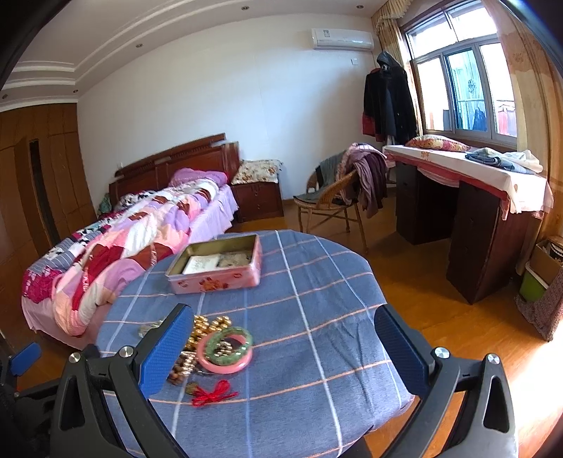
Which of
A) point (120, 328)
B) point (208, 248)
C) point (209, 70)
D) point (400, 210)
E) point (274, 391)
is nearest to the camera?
point (274, 391)

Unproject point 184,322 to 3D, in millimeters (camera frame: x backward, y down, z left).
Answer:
(-98, 41, 51)

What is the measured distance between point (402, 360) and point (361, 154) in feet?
4.252

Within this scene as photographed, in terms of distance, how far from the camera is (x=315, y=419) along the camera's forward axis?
0.168 metres

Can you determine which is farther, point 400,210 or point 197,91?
point 197,91

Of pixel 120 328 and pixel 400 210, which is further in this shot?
pixel 400 210

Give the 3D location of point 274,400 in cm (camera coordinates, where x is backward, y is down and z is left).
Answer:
(-19.6, 17.7, 1.0)

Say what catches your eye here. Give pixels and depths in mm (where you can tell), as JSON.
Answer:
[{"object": "bangles", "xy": [225, 349]}, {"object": "table", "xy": [317, 317], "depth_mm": 310}, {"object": "dark desk", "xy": [468, 218], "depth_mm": 806}]

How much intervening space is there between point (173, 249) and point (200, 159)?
1.747 metres

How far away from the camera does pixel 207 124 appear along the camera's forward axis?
7.367ft

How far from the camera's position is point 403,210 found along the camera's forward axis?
1.529 metres

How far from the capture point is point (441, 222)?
1416 mm

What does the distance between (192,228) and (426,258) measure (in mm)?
1617

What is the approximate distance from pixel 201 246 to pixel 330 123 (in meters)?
2.412

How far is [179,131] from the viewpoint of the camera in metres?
2.251

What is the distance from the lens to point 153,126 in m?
2.185

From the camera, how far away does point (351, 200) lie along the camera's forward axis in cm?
134.2

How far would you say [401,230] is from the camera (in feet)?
5.377
